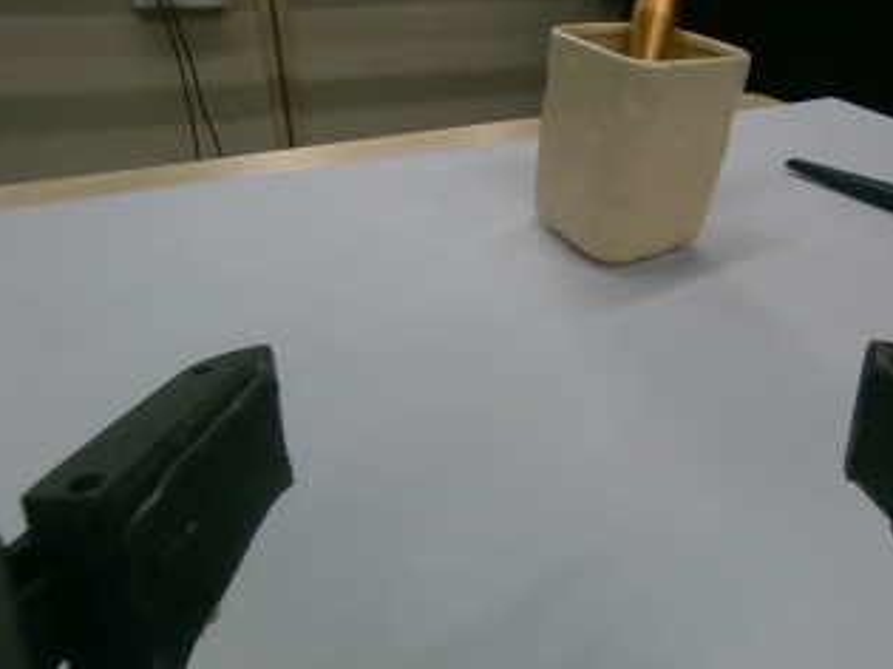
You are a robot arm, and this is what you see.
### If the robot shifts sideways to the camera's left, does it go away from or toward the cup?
Away from

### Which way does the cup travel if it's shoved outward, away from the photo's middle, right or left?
Right

